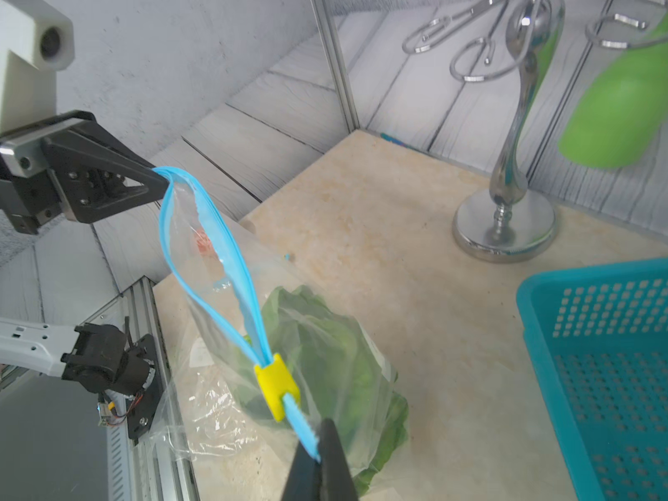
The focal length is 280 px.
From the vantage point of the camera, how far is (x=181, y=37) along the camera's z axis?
55.5 centimetres

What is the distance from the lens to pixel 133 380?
0.469 meters

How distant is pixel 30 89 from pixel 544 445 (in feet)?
1.764

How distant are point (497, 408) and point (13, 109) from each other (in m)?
0.506

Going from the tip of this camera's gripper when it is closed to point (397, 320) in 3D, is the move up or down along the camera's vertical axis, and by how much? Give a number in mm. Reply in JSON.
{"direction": "down", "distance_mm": 47}

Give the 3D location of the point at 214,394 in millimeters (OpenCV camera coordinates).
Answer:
(-202, 228, 455)

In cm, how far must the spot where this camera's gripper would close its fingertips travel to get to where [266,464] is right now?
36.3

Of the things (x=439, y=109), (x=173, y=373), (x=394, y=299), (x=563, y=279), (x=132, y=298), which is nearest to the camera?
(x=563, y=279)

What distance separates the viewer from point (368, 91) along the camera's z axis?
2.330 feet

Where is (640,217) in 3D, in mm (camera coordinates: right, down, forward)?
(429, -43, 417)

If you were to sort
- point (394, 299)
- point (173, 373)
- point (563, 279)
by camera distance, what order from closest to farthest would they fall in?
point (563, 279) < point (394, 299) < point (173, 373)

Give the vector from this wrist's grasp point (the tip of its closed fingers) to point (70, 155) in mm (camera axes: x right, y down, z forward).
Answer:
(-186, -119, 104)

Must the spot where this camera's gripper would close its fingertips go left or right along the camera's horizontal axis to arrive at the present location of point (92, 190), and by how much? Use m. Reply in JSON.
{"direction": "left", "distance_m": 0.191}

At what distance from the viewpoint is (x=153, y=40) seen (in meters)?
0.534

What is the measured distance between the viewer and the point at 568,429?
22.6 centimetres

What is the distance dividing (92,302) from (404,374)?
2.480 feet

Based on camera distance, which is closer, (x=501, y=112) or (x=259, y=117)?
(x=501, y=112)

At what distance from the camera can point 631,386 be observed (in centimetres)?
30.6

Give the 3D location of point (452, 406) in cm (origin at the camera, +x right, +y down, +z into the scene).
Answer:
(14.6, 18.1, 34.5)

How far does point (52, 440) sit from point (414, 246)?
2.473 feet

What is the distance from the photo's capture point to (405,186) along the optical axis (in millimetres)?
602

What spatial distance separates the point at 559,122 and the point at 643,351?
30.2 centimetres

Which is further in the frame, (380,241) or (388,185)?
(388,185)

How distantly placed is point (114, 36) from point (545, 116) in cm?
73.1

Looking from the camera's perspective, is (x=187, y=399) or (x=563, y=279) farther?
(x=187, y=399)

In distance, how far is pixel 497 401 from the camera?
0.334m

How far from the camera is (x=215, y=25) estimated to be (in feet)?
1.894
